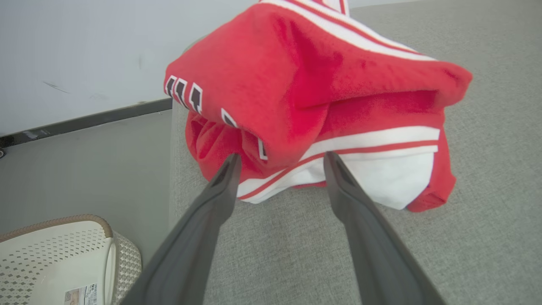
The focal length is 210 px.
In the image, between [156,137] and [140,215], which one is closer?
[140,215]

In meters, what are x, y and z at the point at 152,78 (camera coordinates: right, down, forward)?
(-0.390, -0.294, 0.699)

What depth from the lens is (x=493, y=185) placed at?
17.4 centimetres

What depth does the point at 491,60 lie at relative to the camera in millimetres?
230

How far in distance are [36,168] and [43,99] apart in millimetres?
262

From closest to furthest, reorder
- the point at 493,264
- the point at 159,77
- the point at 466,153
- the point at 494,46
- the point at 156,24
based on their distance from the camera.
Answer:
the point at 493,264 < the point at 466,153 < the point at 494,46 < the point at 156,24 < the point at 159,77

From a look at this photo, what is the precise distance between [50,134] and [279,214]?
105.4cm

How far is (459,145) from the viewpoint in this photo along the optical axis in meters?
0.197

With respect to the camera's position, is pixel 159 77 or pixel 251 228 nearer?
pixel 251 228

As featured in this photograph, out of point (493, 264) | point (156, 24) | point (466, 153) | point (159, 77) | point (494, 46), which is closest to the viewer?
point (493, 264)

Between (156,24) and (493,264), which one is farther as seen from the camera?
(156,24)

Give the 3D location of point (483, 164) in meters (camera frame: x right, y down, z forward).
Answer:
(0.197, -0.002, 0.185)

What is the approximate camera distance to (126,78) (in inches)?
26.69

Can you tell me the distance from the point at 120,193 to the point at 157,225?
182 millimetres

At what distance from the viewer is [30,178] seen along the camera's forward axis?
2.338 feet

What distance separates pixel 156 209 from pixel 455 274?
2.224ft

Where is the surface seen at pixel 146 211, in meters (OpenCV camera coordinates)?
(-0.368, 0.135, 0.627)

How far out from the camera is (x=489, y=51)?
0.233m

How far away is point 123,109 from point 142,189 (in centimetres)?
33.0

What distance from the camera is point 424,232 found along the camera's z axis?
0.158 meters

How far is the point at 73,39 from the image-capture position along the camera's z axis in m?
0.554

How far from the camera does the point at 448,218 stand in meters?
0.162

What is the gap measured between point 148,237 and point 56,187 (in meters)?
0.420
